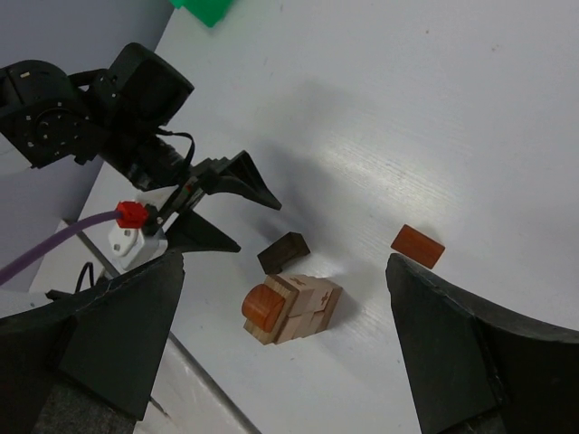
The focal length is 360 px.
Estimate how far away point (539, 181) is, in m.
0.356
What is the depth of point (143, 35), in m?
0.697
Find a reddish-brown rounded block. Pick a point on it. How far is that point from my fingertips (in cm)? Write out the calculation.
Where the fingertips would meet: pixel (284, 259), depth ≈ 14.9 cm
Reddish-brown rounded block: pixel (262, 306), depth ≈ 31.8 cm
Ahead = object depth − fingertip depth = 31.8 − 14.9 = 16.9 cm
Right of the fingertips ≈ -2.5 cm
Down from the fingertips ≈ 6.4 cm
Total distance = √(ahead² + right² + down²) = √(16.9² + (-2.5)² + 6.4²) = 18.2 cm
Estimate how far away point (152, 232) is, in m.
0.300
